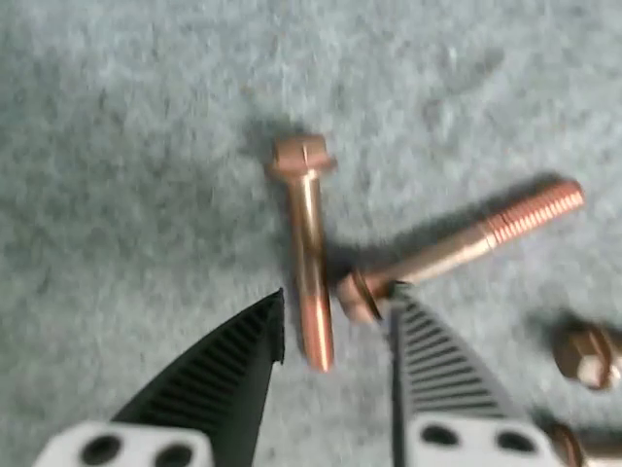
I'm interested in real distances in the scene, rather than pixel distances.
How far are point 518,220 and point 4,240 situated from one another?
163 mm

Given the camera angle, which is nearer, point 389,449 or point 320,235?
point 320,235

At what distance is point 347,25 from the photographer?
0.396 feet

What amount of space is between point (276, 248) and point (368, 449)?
83 millimetres

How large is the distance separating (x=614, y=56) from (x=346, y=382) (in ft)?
0.417

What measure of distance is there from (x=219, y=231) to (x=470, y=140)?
0.266ft

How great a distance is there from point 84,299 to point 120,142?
57 mm

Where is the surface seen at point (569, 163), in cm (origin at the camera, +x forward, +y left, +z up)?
(12.7, -7.4, 2.0)

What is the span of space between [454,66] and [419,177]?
0.104 feet

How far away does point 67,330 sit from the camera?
15.6cm

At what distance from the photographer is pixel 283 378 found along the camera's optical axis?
155mm

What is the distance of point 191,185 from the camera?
137 mm

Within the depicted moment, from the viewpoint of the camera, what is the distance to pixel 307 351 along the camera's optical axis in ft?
0.481

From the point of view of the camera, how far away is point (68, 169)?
0.454 ft

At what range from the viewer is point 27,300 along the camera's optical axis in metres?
0.153

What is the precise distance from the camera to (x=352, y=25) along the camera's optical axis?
12.1 cm

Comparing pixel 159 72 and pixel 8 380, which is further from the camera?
pixel 8 380

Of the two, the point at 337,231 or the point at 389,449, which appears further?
the point at 389,449

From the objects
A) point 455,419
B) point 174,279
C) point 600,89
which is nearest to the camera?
point 455,419

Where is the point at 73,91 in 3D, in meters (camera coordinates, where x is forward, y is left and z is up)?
(0.131, 0.071, 0.042)

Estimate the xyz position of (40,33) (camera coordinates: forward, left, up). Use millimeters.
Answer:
(127, 79, 58)

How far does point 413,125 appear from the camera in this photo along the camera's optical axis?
0.127 m

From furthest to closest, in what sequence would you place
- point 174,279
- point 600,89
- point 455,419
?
point 174,279
point 600,89
point 455,419
